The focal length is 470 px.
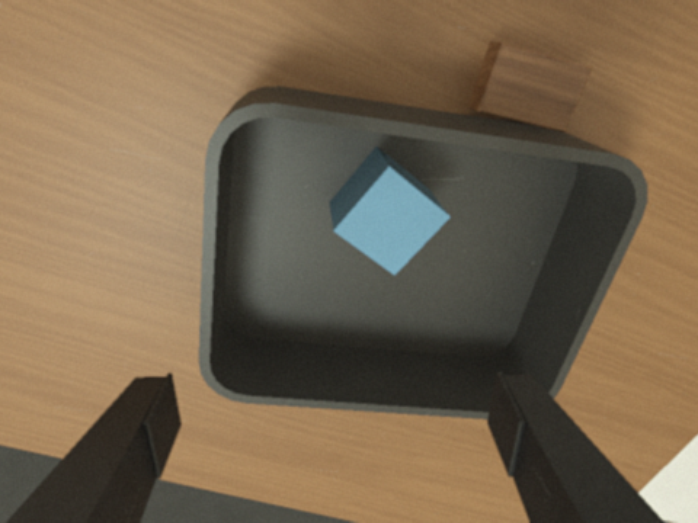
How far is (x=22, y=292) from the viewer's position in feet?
0.834

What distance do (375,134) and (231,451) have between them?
0.233 meters

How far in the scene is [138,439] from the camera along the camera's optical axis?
98 mm

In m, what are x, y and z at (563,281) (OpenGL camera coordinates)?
(0.113, -0.010, -0.252)

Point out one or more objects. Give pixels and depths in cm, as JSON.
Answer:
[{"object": "bin", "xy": [447, 301], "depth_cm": 27.9}, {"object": "cube", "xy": [386, 211], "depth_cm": 20.9}]

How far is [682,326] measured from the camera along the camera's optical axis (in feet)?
1.010

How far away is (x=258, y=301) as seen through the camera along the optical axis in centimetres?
26.7

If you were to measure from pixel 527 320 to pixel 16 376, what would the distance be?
1.006ft

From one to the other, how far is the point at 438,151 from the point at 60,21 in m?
0.179

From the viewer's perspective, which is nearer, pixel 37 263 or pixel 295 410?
pixel 37 263

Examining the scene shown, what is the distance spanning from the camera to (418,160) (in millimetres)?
238

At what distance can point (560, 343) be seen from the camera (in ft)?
0.817

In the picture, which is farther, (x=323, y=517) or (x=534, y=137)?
(x=323, y=517)

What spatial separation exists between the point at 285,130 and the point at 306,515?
1496 millimetres

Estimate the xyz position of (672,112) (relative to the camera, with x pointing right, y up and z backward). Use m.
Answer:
(0.163, 0.075, -0.243)

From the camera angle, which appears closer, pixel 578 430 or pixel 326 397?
pixel 578 430

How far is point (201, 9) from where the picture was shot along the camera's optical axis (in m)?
0.202

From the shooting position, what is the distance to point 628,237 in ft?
0.702
